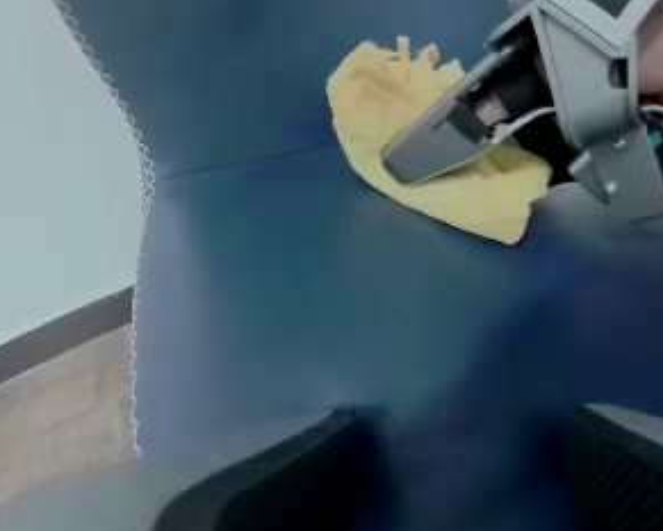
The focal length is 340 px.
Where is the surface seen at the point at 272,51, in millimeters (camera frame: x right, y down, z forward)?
(-52, -154, 239)

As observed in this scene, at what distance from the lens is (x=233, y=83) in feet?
0.804

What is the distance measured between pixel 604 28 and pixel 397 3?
0.224 m

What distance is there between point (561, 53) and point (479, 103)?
0.044 meters

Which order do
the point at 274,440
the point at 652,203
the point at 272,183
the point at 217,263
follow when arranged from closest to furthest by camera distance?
the point at 274,440
the point at 652,203
the point at 217,263
the point at 272,183

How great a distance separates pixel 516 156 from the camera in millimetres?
155

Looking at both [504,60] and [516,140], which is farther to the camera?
[516,140]

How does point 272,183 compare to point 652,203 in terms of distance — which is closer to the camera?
point 652,203

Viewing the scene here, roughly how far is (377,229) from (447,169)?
55 mm

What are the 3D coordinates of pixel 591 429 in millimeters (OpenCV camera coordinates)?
(60, 43, 63)

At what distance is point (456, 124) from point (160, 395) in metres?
0.164

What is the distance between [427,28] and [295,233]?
0.708 ft

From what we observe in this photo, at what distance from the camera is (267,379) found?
139mm

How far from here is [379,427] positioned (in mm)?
119

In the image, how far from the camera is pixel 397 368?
13.1 cm

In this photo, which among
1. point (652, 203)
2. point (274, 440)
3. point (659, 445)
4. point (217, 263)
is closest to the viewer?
point (659, 445)

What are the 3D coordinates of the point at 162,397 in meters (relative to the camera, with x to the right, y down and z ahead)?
(-0.069, 0.051, 0.138)

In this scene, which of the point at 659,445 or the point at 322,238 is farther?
the point at 322,238

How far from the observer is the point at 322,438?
8.0cm

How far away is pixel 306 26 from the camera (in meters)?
0.234

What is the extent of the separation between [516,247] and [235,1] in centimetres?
24.4

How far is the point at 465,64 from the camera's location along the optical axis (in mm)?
284

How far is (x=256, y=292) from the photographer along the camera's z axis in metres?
0.174
